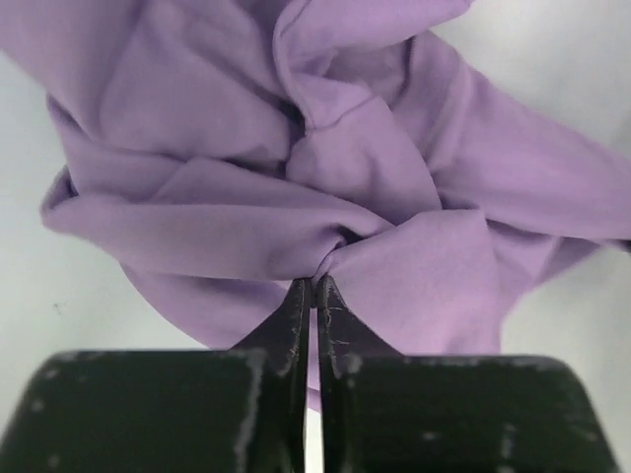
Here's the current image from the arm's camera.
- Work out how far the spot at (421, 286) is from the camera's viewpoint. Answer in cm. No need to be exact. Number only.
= 15
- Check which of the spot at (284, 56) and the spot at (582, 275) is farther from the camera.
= spot at (582, 275)
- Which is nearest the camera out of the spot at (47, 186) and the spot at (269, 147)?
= spot at (269, 147)
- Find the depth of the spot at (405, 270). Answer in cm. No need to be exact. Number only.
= 14
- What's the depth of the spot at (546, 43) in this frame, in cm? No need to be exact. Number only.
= 20
